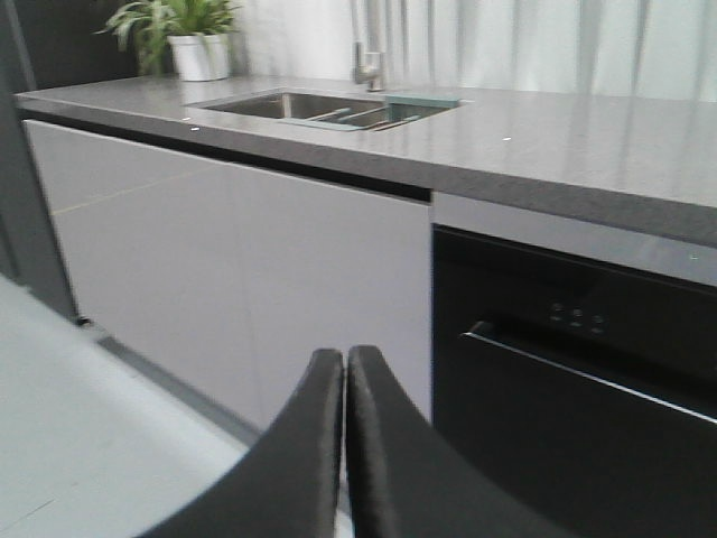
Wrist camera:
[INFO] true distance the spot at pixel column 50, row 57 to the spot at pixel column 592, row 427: 1.79 meters
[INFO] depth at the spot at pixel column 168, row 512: 1.23 meters
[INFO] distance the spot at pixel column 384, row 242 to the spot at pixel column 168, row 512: 0.83 meters
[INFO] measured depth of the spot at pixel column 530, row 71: 1.30 meters
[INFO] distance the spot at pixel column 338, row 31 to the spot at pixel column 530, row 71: 0.58 meters
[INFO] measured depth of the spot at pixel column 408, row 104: 1.31 meters
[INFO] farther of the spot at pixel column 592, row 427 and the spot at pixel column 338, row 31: the spot at pixel column 338, row 31
